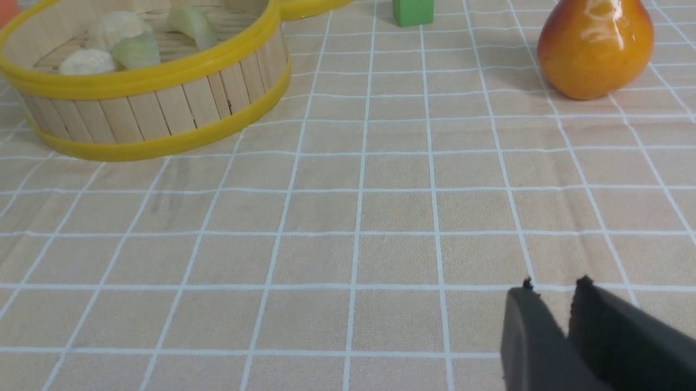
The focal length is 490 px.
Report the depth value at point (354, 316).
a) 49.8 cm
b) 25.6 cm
b
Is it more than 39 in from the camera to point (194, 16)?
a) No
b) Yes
a
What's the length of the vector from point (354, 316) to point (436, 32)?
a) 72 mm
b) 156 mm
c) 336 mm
c
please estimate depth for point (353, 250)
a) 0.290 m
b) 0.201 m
a
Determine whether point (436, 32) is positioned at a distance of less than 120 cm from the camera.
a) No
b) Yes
b
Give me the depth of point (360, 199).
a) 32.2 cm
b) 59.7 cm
a
